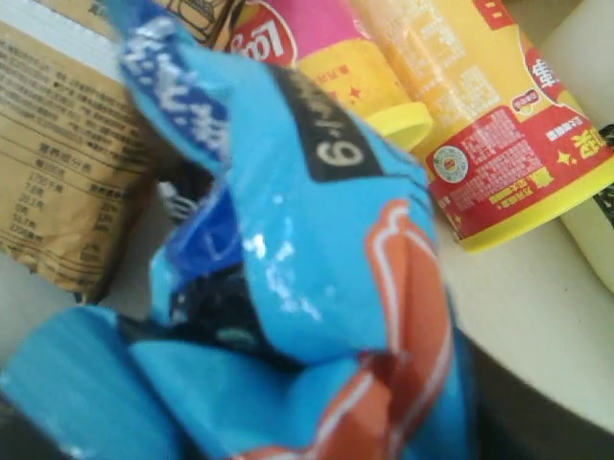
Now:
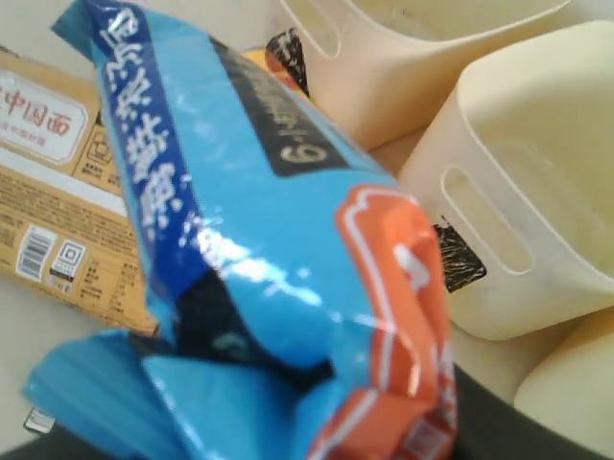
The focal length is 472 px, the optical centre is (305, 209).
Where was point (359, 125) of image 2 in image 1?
out of view
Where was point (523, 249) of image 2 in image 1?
out of view
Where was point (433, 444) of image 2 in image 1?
on the gripper
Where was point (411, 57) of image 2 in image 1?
out of view
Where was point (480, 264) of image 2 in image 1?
out of view
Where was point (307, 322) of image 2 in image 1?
moved
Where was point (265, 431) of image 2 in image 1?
on the gripper
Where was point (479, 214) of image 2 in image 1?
out of view
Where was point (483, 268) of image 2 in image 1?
out of view
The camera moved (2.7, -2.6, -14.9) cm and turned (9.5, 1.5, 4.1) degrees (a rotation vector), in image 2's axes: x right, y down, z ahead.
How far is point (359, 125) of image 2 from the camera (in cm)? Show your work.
Same point in image 1: out of view, so can't triangulate
Estimated depth ≈ 39.1 cm
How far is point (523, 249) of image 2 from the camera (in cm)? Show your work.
Same point in image 1: out of view, so can't triangulate
Estimated depth ≈ 29.2 cm
